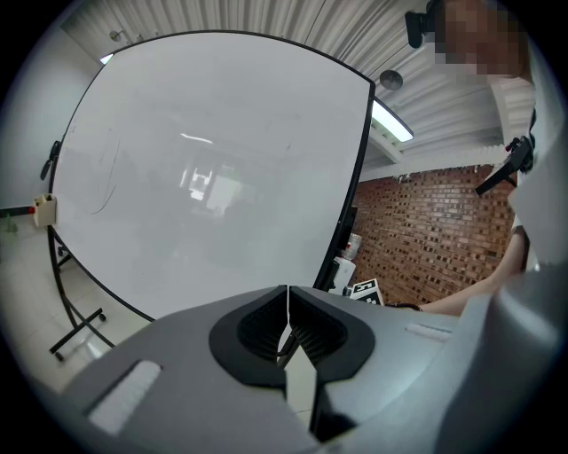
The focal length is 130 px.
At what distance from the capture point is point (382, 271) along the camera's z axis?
156.0 cm

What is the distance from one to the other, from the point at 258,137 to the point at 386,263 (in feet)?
6.789

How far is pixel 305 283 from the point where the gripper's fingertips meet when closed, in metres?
0.260

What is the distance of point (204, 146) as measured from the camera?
0.878ft

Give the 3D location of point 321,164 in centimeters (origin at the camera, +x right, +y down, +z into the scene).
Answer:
(8.9, -14.3, 32.2)

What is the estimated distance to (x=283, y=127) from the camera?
0.304 meters

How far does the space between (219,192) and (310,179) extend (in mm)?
220

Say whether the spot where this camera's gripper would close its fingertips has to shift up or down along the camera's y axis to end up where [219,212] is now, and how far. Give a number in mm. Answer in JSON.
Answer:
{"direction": "up", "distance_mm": 71}

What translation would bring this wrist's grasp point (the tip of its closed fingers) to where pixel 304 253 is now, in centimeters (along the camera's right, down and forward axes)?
(3.8, 3.1, 22.0)

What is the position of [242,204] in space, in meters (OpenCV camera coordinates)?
(-0.103, -0.037, 0.301)

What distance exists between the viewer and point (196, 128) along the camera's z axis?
0.257m

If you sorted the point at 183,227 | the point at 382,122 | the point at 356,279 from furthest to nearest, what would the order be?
the point at 356,279 → the point at 382,122 → the point at 183,227

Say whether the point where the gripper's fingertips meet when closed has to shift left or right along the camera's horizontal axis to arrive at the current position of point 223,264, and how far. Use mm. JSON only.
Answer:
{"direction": "left", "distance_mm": 165}

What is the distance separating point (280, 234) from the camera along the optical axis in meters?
0.326

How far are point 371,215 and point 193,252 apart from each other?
2496mm

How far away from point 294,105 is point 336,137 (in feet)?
0.495

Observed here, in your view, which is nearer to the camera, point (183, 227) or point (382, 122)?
point (183, 227)

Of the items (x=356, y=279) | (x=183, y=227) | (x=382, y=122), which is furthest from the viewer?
(x=356, y=279)

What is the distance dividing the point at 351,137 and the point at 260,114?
267 mm

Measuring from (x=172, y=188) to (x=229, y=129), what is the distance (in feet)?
0.655

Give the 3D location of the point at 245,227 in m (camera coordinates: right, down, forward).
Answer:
(-0.098, 0.017, 0.308)

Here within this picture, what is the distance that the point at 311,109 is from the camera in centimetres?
31.4

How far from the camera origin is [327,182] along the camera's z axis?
32.8 centimetres

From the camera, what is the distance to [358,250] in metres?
2.096

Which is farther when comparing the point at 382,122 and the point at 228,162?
the point at 382,122

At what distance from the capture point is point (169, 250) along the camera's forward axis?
268 mm
